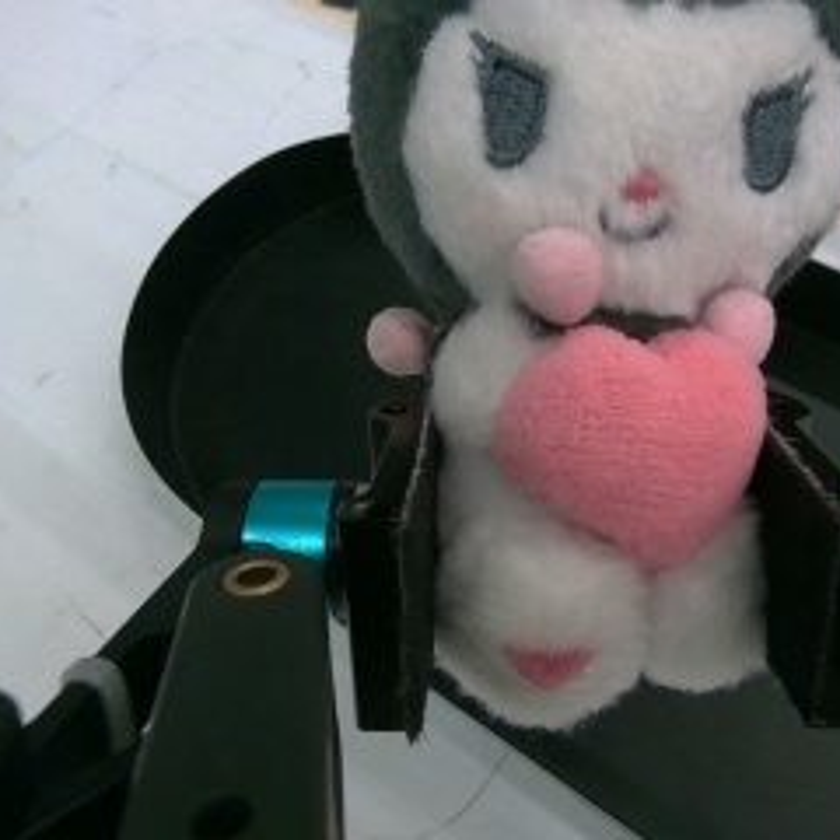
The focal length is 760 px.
To put the pink heart @ x=631, y=428 at the plush toy @ x=603, y=141, which way in the frame must it move? Answer with up or down. Format: JSON
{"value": "up"}

Which way, right or left, should the plush toy @ x=603, y=141 be shifted to be centred horizontally in the image? Format: JSON
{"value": "left"}

Is the pink heart @ x=631, y=428 too wide to fit between gripper fingers that open to 10 mm? Format: JSON
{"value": true}

